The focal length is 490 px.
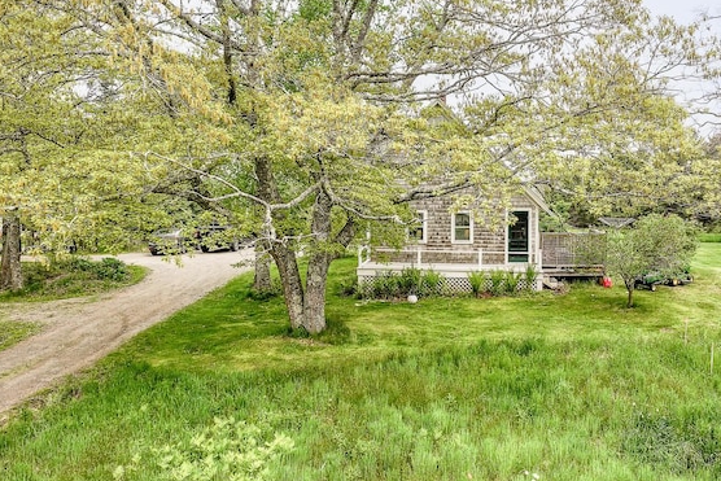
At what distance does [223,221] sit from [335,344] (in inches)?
143

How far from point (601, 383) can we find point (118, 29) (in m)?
8.57

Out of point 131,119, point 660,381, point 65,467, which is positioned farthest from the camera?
point 131,119

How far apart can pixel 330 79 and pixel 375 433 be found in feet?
20.8

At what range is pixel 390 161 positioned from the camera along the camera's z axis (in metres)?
9.20

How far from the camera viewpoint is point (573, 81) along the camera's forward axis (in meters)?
8.24

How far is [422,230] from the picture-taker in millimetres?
18407

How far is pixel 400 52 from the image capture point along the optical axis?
10.2m

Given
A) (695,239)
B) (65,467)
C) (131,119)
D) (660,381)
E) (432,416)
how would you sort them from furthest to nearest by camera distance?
(695,239), (131,119), (660,381), (432,416), (65,467)

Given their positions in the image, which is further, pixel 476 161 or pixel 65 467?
pixel 476 161

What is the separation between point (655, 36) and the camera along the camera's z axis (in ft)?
26.2

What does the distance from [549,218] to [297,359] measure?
2056 centimetres

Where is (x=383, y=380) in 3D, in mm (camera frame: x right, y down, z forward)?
(368, 2303, 8188)

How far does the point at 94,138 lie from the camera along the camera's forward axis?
32.3 feet

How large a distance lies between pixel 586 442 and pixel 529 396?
1600 mm

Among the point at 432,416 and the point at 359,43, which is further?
the point at 359,43

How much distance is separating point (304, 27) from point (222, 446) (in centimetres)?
762

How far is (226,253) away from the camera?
29.6 metres

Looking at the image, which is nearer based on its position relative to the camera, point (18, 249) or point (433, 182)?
point (433, 182)

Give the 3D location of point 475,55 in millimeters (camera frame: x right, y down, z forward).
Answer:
(2242, -3633, 9628)

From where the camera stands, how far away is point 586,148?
8745mm

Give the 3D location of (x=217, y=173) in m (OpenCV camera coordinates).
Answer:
(-2.95, -1.39, 10.02)

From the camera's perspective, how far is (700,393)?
25.2 ft
